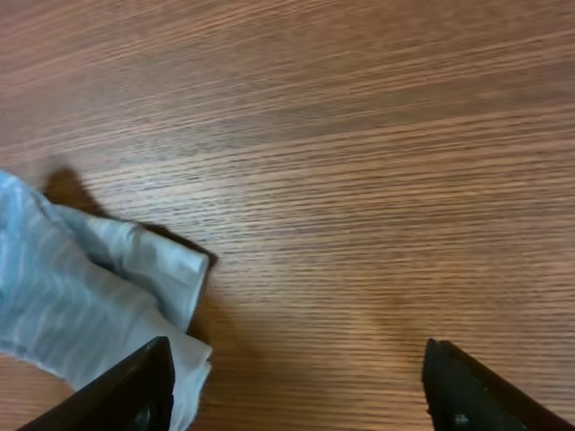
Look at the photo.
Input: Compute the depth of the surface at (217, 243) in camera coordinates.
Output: 17.2 cm
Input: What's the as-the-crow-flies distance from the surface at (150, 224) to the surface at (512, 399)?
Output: 16.2 cm
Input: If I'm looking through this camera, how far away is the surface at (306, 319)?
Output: 15.7 cm
